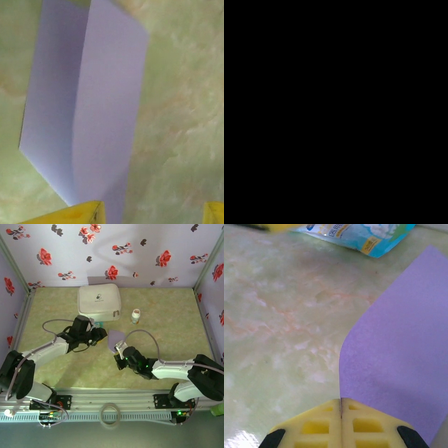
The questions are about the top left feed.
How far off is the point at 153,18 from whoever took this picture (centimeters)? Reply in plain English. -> In camera coordinates, the point at 153,18 has a depth of 24.6 cm.
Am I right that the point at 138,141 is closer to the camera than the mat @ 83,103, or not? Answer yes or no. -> no
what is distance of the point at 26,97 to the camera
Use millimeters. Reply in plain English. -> The point at 26,97 appears at a camera distance of 183 mm.
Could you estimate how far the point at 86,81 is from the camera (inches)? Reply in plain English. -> The distance from the camera to the point at 86,81 is 8.3 in.
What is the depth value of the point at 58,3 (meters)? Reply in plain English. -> The point at 58,3 sits 0.186 m from the camera.
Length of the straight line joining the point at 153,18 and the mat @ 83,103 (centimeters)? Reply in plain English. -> The distance of the point at 153,18 from the mat @ 83,103 is about 10.2 cm.
